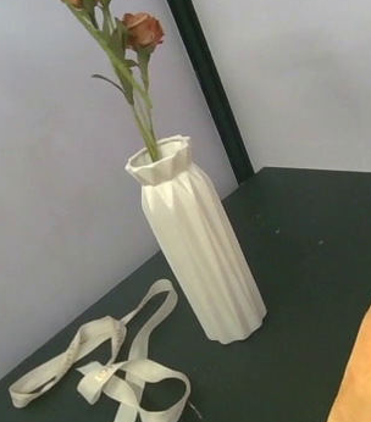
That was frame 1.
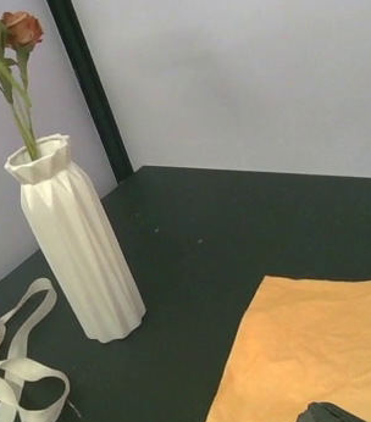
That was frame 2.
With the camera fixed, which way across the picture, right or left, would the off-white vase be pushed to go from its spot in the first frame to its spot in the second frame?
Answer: Left.
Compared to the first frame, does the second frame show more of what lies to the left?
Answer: No.
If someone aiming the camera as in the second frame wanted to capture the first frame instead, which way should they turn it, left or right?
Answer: Left.
